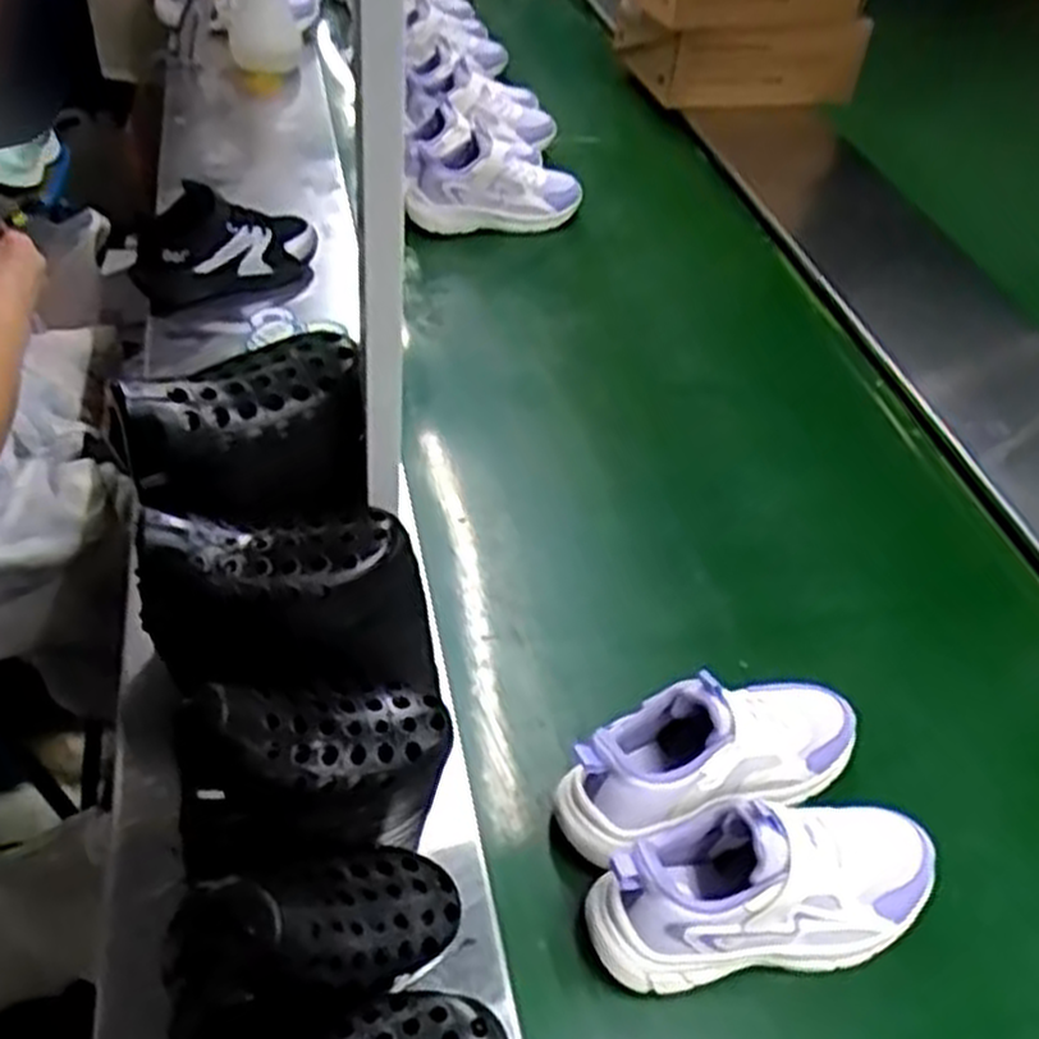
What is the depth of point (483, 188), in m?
1.267
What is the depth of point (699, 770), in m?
0.665
